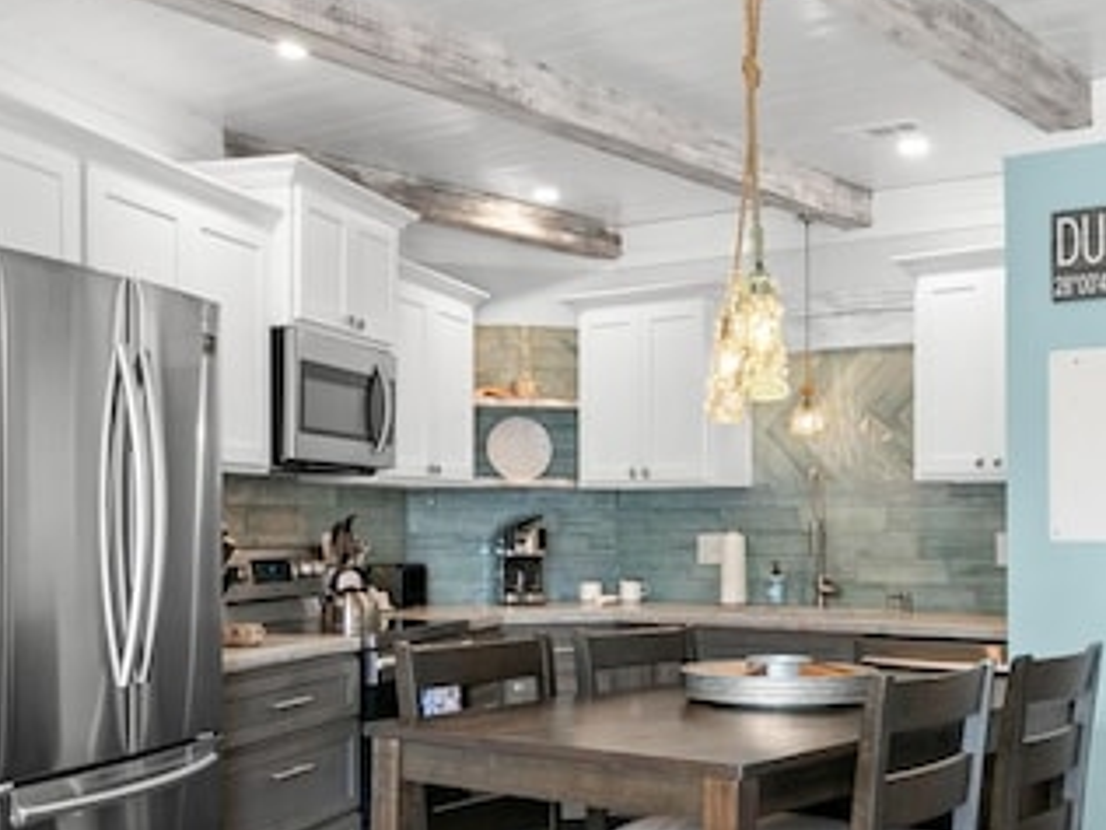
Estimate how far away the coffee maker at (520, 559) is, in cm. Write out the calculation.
Edge pixels: (522, 515), (522, 605)
Physical size ≈ 38.6 cm
Size in the image = 605 − 515 = 90 px
Focal length ≈ 1480 px
Depth = focal length × physical size / size in the image = 1480 × 38.6 / 90 = 634.8 cm
